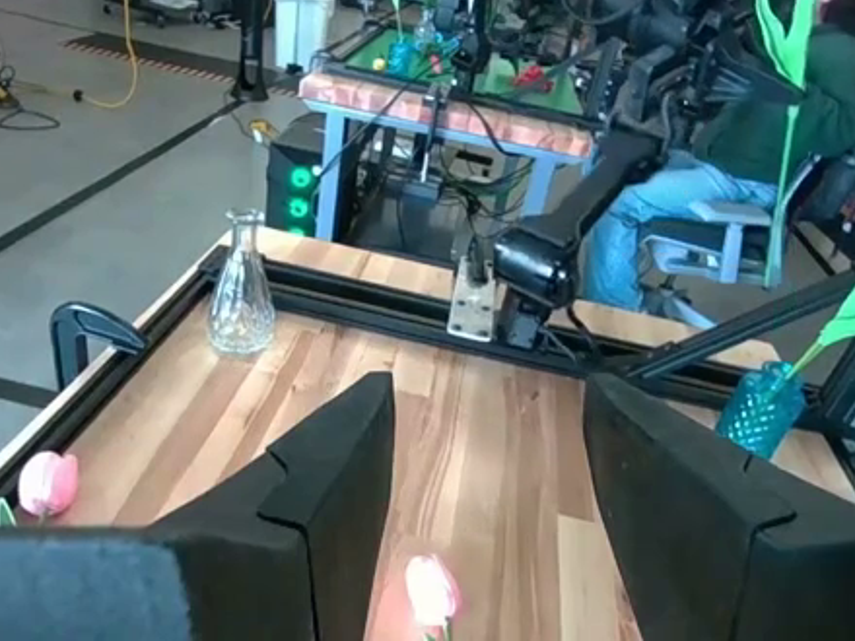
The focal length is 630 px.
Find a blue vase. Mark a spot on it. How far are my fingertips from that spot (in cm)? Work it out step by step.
Where the fingertips would meet: at (497, 406), depth ~ 11.0 cm
Blue vase: at (766, 406), depth ~ 55.5 cm
Ahead = object depth - fingertip depth = 55.5 - 11.0 = 44.5 cm
Right of the fingertips ~ 28.0 cm
Down from the fingertips ~ 7.9 cm
Straight-line distance = sqrt(ahead**2 + right**2 + down**2) = sqrt(44.5**2 + 28.0**2 + 7.9**2) = 53.2 cm
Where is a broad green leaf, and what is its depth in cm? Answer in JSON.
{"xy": [844, 329], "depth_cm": 47.9}
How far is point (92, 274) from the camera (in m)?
2.201
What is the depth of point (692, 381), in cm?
72.9
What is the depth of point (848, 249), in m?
3.354
